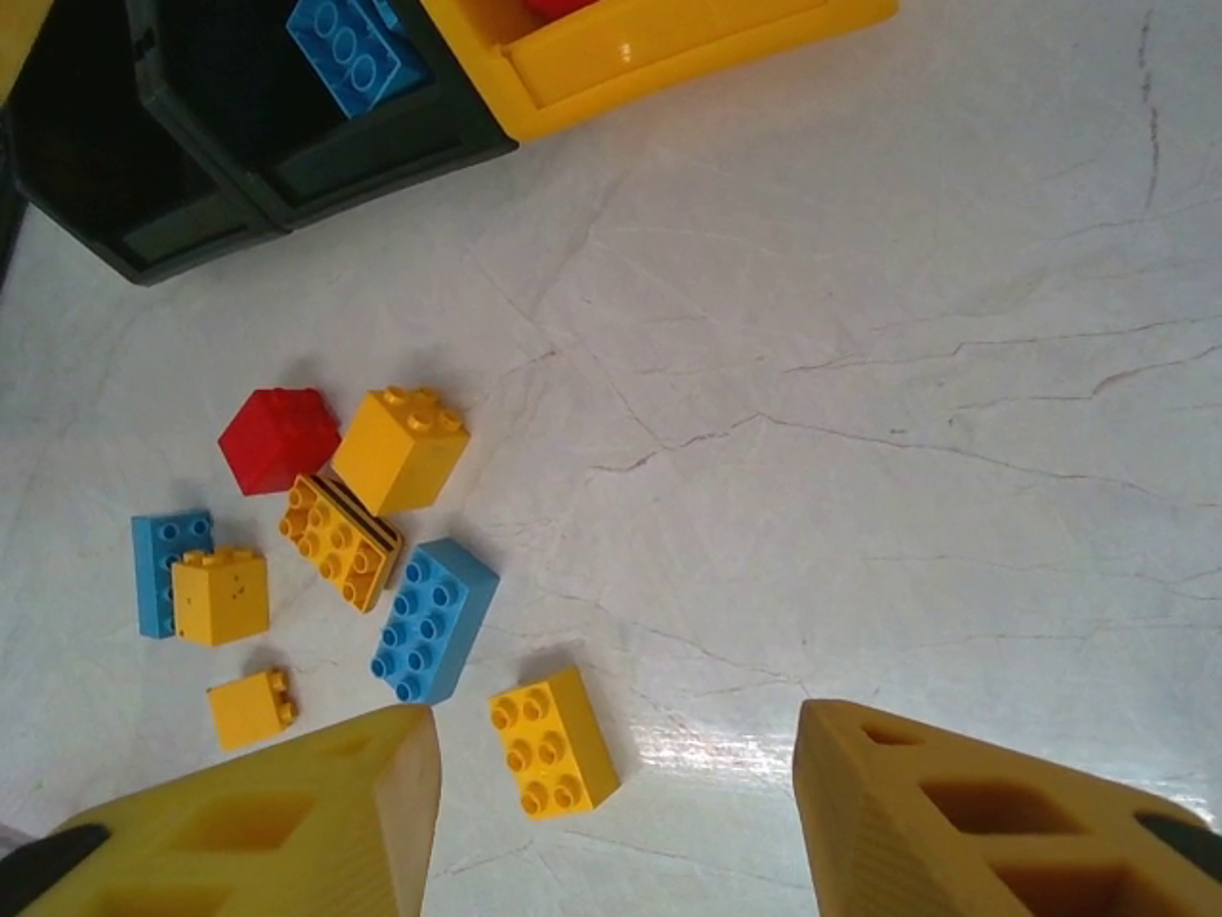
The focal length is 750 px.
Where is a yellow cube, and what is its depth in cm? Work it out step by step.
Pixel: (218, 587)
Edge pixels: (217, 551), (223, 642)
Apparent size = sqrt((223 - 217)^2 + (642 - 551)^2) = 91 px
True size ≈ 4.5 cm
Depth = focal length * true size / apparent size = 750 * 4.5 / 91 = 37.1 cm
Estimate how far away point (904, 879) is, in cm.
6.2
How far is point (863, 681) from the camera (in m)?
0.23
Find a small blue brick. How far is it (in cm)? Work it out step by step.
Pixel: (447, 587)
Edge pixels: (393, 606), (473, 639)
Apparent size = sqrt((473 - 393)^2 + (639 - 606)^2) = 87 px
True size ≈ 3.4 cm
Depth = focal length * true size / apparent size = 750 * 3.4 / 87 = 29.3 cm
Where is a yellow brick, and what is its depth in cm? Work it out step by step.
Pixel: (405, 440)
Edge pixels: (367, 507), (432, 390)
Apparent size = sqrt((432 - 367)^2 + (507 - 390)^2) = 134 px
True size ≈ 5.2 cm
Depth = focal length * true size / apparent size = 750 * 5.2 / 134 = 29.1 cm
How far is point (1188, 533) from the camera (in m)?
0.18
